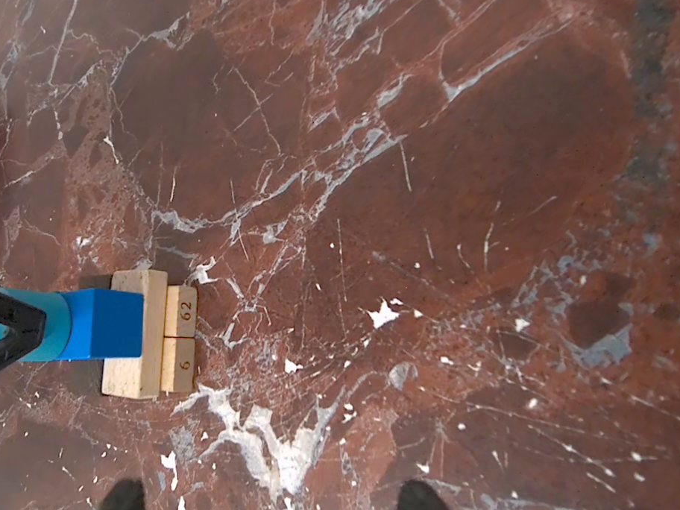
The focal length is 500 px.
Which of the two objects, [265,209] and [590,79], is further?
[265,209]

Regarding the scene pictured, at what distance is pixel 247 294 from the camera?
25.1 centimetres

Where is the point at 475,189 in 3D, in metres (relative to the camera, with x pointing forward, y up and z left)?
(0.206, 0.024, -0.051)

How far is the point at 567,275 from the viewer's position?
0.188m

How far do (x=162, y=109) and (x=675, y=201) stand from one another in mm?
261

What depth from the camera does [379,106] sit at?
0.757 ft

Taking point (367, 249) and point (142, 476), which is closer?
point (367, 249)

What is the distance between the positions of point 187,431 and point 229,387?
3.4 cm

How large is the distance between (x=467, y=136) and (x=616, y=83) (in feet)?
0.167

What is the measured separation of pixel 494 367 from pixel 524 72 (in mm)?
105

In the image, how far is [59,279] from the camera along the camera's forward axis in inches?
13.01

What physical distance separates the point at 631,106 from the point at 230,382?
0.198 m

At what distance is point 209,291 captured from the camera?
263 millimetres

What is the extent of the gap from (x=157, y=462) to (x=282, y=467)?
0.263ft

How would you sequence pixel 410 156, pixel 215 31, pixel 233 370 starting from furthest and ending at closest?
1. pixel 215 31
2. pixel 233 370
3. pixel 410 156

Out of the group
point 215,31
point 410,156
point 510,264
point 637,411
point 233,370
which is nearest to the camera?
point 637,411

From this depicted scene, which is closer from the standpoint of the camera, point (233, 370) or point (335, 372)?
point (335, 372)

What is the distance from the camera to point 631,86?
186 mm

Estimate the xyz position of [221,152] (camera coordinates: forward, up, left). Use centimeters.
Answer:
(27.4, 5.4, 6.8)

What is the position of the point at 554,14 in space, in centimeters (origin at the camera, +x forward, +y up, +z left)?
(20.1, 8.6, -8.0)

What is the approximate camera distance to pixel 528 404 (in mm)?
189

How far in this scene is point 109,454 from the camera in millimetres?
282

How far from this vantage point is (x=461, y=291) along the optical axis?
0.670 feet
